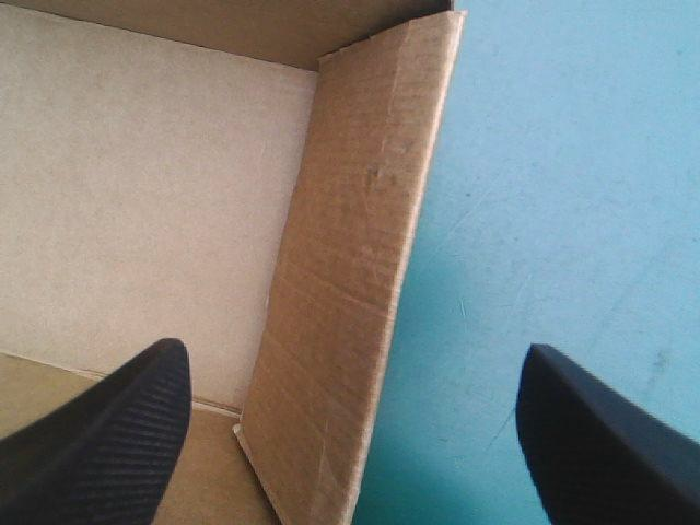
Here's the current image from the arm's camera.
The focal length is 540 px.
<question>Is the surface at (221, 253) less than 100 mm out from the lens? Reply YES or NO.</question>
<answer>NO.</answer>
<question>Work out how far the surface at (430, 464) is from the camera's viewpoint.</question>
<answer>268 mm.</answer>
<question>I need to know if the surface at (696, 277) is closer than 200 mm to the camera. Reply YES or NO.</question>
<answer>NO.</answer>
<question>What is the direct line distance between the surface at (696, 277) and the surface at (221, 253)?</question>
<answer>230 mm.</answer>
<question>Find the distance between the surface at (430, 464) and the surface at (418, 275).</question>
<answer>93 mm.</answer>
